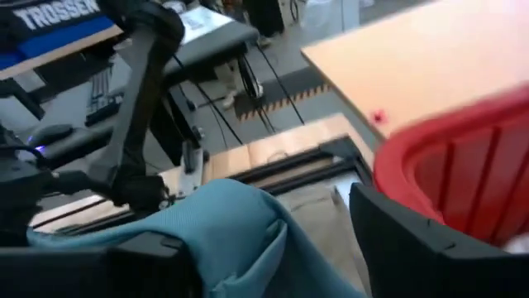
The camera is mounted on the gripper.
distance from fingertips to the teal garment @ x=258, y=257 = 3 centimeters
